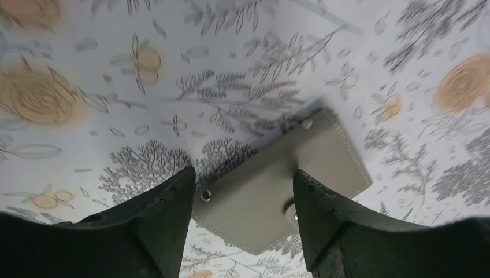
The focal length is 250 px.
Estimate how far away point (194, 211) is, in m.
0.155
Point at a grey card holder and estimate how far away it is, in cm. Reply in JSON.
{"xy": [247, 212], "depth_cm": 16.2}
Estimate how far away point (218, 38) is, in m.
0.111
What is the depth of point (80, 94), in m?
0.112
